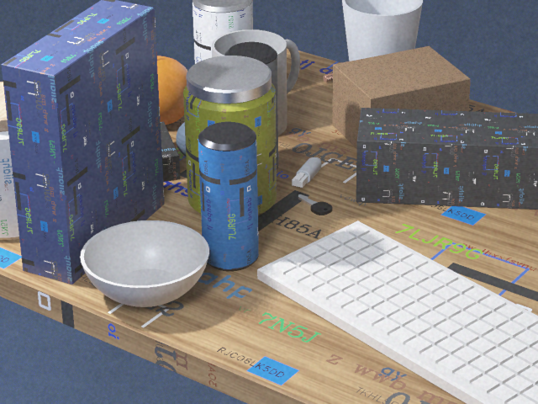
Looking through the camera, the plug at (307, 172) is about 1.64 metres away.
The bowl at (145, 262) lies at roughly 1.50 metres from the camera.
The estimated distance from the key at (317, 205) to the plug at (307, 172) is 0.05 metres.
